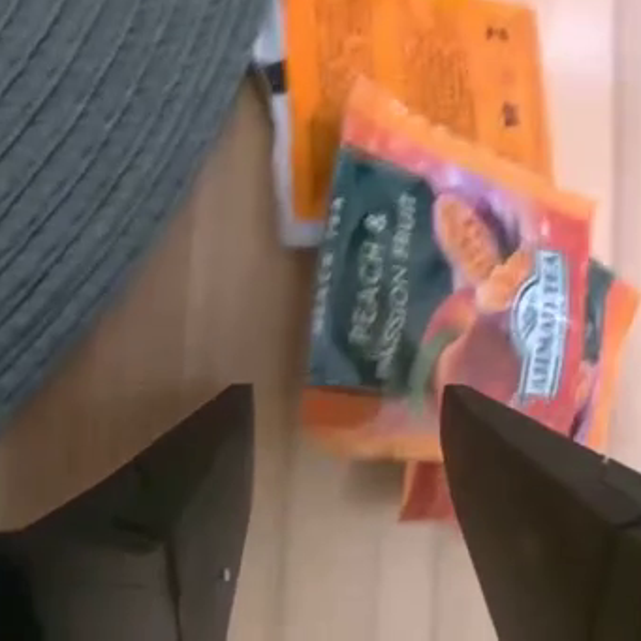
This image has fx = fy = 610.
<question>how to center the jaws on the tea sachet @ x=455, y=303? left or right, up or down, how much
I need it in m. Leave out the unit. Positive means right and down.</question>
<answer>+0.021, -0.014</answer>
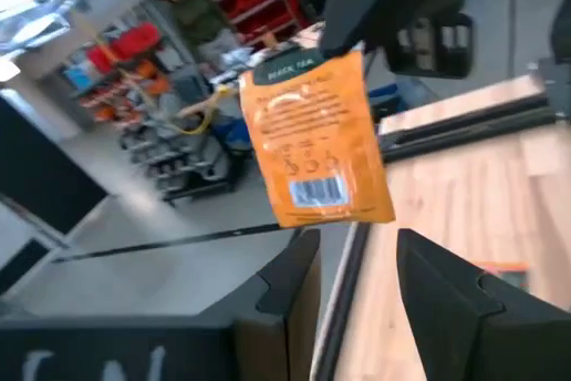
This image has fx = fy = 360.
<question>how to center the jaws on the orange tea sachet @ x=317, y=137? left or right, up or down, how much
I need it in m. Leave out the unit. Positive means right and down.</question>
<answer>-0.015, -0.024</answer>
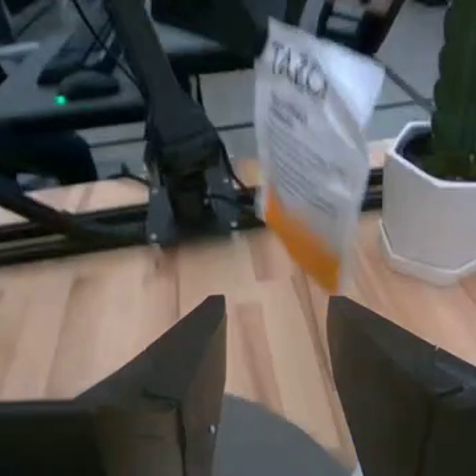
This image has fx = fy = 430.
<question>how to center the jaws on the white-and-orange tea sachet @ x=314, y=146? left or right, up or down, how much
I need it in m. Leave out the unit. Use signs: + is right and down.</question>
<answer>+0.016, -0.033</answer>
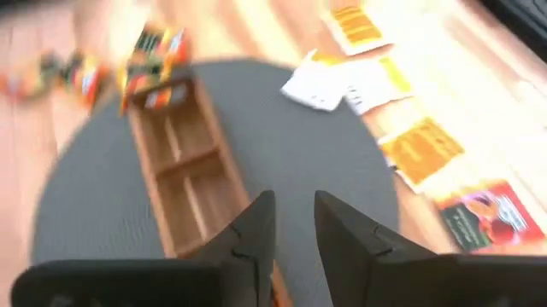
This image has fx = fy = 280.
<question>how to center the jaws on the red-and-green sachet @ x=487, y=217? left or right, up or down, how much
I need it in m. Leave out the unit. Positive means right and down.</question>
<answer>+0.197, +0.092</answer>
